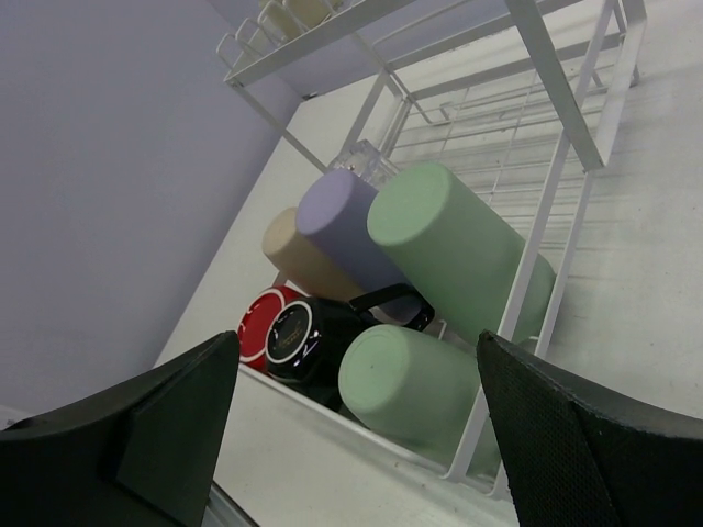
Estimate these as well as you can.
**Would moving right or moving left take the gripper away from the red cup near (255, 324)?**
Right.

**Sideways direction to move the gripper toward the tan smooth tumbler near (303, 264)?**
Left.

